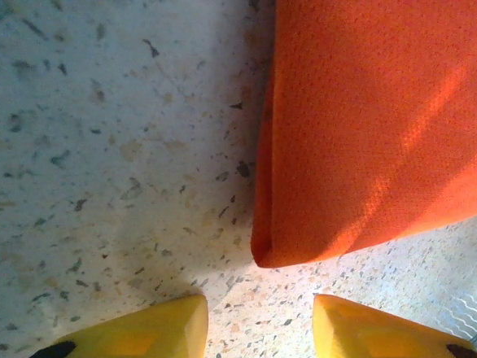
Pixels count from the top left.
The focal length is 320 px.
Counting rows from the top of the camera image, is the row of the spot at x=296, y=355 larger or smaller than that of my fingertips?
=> The row number is larger for the spot at x=296, y=355.
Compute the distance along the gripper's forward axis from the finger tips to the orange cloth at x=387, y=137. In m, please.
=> 0.018 m ahead.
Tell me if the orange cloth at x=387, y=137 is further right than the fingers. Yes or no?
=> yes
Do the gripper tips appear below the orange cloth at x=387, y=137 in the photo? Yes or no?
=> Yes.
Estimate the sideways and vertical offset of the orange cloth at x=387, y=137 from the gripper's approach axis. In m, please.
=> Go 0.035 m to the right and 0.047 m up.
